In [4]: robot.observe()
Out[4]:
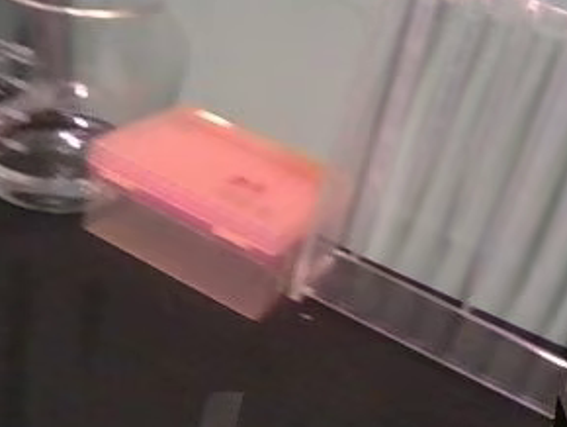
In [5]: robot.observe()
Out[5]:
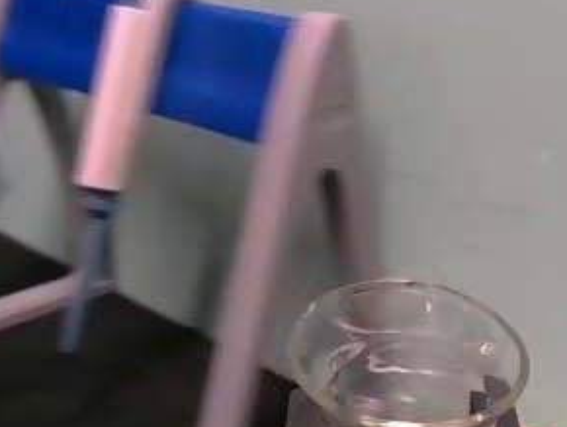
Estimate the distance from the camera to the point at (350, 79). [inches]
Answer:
15.8 inches
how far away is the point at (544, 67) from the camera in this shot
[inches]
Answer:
15.7 inches
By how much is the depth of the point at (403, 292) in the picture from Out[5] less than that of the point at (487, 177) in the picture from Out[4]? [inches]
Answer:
9.5 inches
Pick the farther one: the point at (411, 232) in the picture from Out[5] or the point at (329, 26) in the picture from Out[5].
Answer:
the point at (411, 232) in the picture from Out[5]
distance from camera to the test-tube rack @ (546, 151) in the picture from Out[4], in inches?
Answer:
15.0 inches
